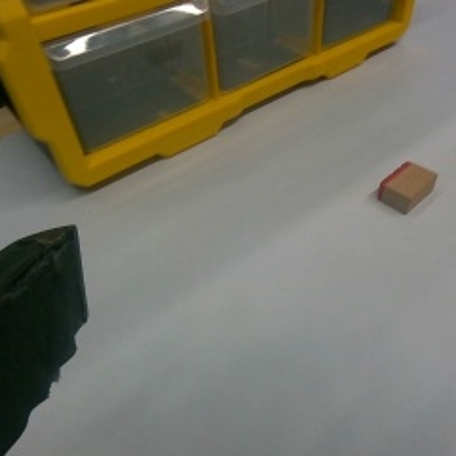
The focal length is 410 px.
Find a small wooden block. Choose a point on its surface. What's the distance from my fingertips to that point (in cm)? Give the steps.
Where the fingertips would meet: at (284, 255), depth ≈ 11.4 cm
Small wooden block: at (407, 185), depth ≈ 27.7 cm
Forward = object depth - fingertip depth = 27.7 - 11.4 = 16.3 cm
Right of the fingertips ≈ 9.7 cm
Down from the fingertips ≈ -3.6 cm
Distance = √(forward² + right² + down²) = √(16.3² + 9.7² + (-3.6)²) = 19.3 cm
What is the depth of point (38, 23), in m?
0.227
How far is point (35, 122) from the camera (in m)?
0.250
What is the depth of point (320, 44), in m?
0.388
